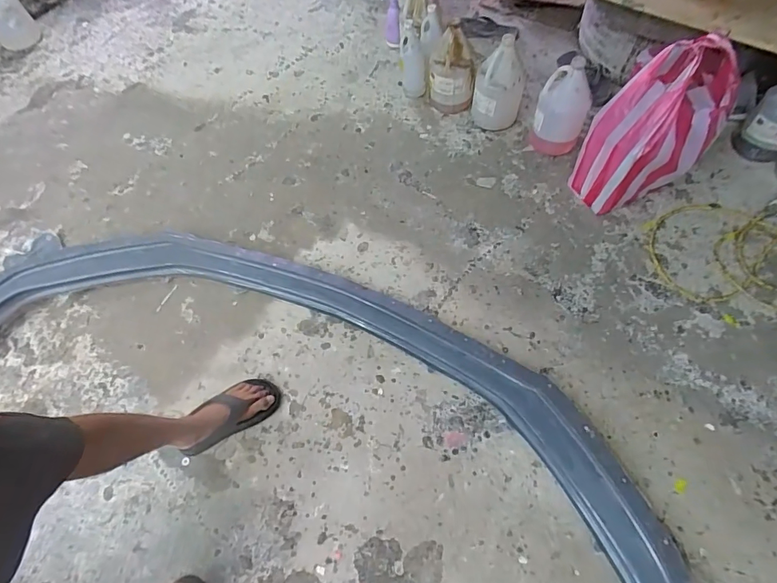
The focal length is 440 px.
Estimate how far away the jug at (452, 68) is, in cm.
145.0
